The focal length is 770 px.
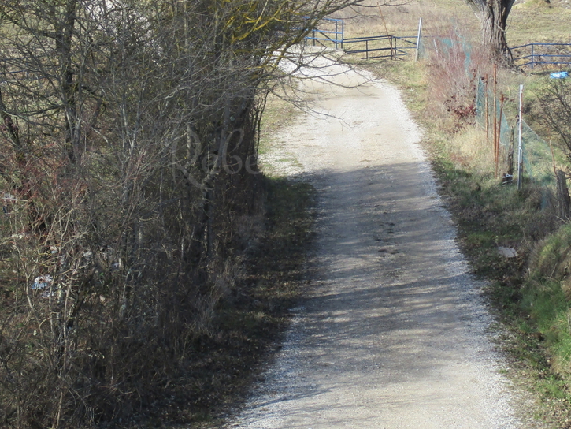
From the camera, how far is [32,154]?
24.5 feet

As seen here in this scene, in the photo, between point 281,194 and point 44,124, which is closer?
point 44,124

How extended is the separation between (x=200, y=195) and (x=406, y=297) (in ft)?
10.4

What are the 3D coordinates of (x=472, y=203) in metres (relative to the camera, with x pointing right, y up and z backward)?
(3.38, 0.22, -14.23)

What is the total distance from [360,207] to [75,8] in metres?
7.54

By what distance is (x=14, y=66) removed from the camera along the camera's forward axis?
333 inches

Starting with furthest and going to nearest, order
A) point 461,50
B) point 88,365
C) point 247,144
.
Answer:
point 461,50 > point 247,144 > point 88,365

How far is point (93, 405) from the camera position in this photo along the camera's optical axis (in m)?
6.96

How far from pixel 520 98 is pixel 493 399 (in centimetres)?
664

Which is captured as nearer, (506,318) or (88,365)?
(88,365)

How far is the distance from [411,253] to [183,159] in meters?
4.74

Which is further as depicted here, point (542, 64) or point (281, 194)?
point (542, 64)

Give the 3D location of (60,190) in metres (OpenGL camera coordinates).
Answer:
(-1.90, 0.20, -6.45)

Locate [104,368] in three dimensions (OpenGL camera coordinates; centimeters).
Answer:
(-167, -142, -718)

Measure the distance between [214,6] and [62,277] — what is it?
16.1ft

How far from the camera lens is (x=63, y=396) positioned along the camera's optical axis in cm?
634

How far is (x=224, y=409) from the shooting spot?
7.89 metres

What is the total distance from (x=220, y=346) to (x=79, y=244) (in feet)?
10.6

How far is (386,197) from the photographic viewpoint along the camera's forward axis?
49.8ft

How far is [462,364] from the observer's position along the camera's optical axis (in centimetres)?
872

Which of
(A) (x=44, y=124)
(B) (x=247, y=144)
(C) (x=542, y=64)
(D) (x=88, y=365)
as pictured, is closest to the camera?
(D) (x=88, y=365)

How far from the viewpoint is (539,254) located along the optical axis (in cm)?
1062

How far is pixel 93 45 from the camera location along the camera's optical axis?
24.9ft
